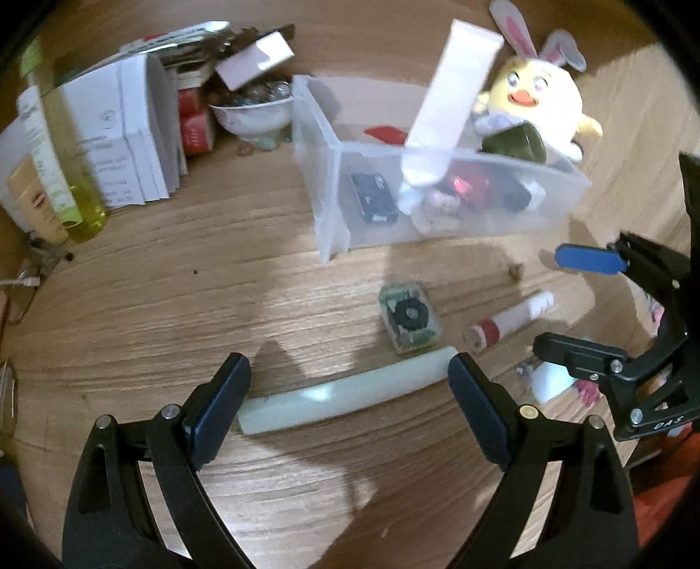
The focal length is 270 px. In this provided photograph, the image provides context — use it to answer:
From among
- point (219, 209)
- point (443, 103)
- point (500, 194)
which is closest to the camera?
point (443, 103)

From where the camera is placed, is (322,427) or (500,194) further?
(500,194)

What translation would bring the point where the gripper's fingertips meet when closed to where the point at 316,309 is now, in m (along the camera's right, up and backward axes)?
(-0.018, 0.020, -0.017)

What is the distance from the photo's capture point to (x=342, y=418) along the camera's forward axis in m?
0.115

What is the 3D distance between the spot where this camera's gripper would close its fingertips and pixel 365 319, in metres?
0.024

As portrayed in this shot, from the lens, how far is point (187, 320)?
0.435ft

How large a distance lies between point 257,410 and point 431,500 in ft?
0.302

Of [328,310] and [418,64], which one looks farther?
[418,64]

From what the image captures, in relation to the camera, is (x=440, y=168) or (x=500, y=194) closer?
(x=440, y=168)

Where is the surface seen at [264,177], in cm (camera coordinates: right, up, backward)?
(-7.4, 9.3, -21.5)

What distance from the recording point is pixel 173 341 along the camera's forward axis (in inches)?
4.88

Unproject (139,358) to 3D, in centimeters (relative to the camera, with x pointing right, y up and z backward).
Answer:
(-11.9, -4.3, -11.4)

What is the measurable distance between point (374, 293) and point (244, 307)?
0.075 meters

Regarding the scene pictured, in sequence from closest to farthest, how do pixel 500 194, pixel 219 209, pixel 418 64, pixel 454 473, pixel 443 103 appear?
pixel 454 473, pixel 443 103, pixel 500 194, pixel 219 209, pixel 418 64

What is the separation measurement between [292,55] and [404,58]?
178mm

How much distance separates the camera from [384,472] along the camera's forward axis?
101mm

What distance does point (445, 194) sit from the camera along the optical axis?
5.87 inches

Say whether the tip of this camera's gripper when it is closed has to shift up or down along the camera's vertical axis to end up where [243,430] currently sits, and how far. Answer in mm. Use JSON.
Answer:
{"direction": "down", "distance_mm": 29}

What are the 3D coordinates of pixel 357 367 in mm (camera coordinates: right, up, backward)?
(4, -42, -131)

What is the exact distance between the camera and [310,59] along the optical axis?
0.811 feet

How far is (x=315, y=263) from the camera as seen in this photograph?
16.6cm

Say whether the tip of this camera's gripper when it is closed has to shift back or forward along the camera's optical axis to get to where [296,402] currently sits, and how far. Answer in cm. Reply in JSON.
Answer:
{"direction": "back", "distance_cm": 2.7}

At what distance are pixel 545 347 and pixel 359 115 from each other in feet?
0.845

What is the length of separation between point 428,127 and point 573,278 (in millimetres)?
196

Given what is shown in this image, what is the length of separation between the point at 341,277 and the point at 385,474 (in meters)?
0.112

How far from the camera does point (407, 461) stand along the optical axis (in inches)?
4.12

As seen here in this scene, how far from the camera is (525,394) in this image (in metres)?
0.127
